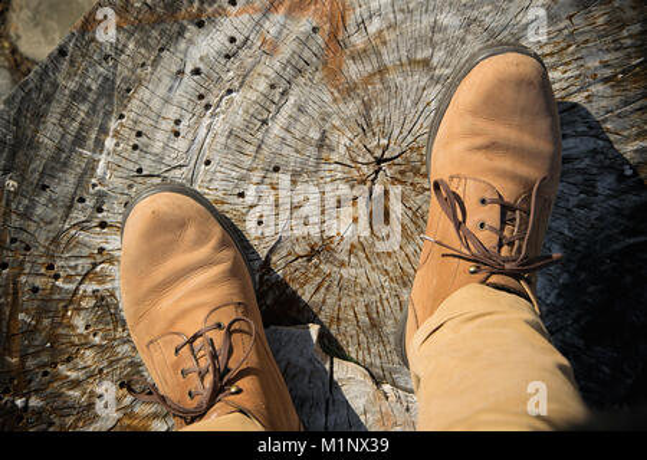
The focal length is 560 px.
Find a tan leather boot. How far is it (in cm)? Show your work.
Pixel: (489, 183)
Edge pixels: (406, 361), (521, 48)
Size in the image = √((521 − 406)² + (361 − 48)²) = 333 px
Real size ≈ 28.4 cm
Distance from the camera = focal length × real size ÷ size in the image = 560 × 28.4 ÷ 333 = 47.8 cm
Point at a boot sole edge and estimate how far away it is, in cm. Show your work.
Pixel: (434, 130)
Edge pixels: (400, 360), (486, 46)
Size in the image = √((486 − 400)² + (360 − 46)²) = 326 px
Real size ≈ 27.4 cm
Distance from the camera = focal length × real size ÷ size in the image = 560 × 27.4 ÷ 326 = 47.1 cm
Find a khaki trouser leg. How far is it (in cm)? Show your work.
Pixel: (491, 367)
Edge pixels: (416, 334), (585, 408)
Size in the image = √((585 − 416)² + (408 − 334)²) = 184 px
Real size ≈ 12.3 cm
Distance from the camera = focal length × real size ÷ size in the image = 560 × 12.3 ÷ 184 = 37.4 cm
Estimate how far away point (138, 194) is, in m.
0.488
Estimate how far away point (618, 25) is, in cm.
45.1
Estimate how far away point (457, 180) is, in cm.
48.4
